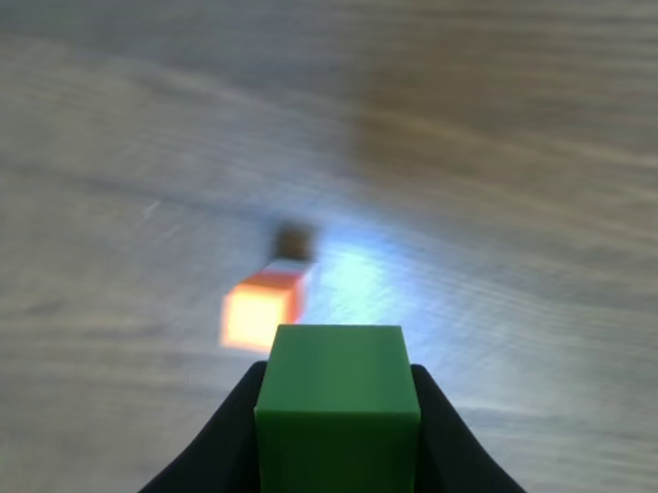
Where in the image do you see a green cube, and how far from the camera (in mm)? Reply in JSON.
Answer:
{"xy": [337, 396], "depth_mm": 79}

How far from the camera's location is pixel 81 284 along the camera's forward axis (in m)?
0.300

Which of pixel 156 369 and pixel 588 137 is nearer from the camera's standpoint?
pixel 588 137

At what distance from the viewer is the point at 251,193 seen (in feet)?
0.905

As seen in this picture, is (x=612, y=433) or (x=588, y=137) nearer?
(x=588, y=137)

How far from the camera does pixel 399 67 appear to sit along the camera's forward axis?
0.254 metres

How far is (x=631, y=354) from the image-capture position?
0.863 ft

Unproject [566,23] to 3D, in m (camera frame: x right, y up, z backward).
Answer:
(0.128, 0.120, -0.240)

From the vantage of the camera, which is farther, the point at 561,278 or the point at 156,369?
the point at 156,369

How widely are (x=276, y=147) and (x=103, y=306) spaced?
0.158 meters

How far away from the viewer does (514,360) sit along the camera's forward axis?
27.2cm

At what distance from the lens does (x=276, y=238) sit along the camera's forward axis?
27.9cm

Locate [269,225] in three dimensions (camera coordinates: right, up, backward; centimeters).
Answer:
(-3.7, 1.3, -27.8)

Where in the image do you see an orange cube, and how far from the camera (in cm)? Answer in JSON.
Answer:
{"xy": [266, 308], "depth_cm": 22.0}

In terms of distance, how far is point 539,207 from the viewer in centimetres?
25.6

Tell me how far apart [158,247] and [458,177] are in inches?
7.52

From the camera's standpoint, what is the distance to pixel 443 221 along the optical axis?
0.264m

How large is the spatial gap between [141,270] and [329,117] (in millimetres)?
155

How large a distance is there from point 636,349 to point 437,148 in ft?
0.554
